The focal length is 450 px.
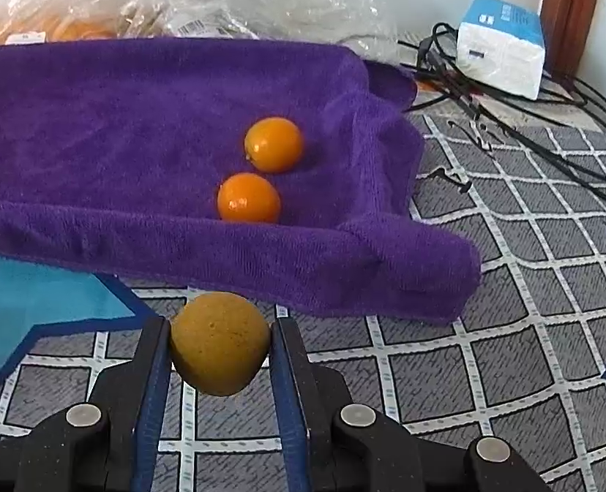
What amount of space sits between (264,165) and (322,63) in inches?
4.87

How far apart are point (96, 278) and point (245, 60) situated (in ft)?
0.704

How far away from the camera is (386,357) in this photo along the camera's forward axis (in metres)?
0.201

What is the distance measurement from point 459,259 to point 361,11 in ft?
1.035

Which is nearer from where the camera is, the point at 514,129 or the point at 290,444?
the point at 290,444

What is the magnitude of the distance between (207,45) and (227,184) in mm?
168

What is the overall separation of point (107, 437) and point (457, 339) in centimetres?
17.5

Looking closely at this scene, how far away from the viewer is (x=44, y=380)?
0.174 metres

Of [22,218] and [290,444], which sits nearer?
[290,444]

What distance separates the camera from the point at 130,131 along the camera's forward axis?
0.293 metres

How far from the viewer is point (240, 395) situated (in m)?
0.184

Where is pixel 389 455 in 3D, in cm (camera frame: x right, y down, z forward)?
(1.6, 3.6, 7.2)

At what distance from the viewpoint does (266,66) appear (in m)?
0.337

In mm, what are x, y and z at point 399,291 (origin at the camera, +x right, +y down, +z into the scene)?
(45, 21, 207)

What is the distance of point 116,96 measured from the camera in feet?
1.057

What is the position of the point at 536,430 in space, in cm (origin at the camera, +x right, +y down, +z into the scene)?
(11.0, 8.4, 17.4)

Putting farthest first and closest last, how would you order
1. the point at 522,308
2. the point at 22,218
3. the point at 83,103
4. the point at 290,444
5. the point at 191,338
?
the point at 83,103 > the point at 522,308 > the point at 22,218 > the point at 191,338 > the point at 290,444

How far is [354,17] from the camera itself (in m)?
0.406

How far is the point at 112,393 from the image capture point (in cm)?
8.2

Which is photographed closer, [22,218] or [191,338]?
[191,338]

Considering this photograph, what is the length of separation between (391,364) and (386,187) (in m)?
0.090

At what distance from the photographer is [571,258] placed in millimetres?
250

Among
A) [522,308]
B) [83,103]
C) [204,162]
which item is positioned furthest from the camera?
[83,103]
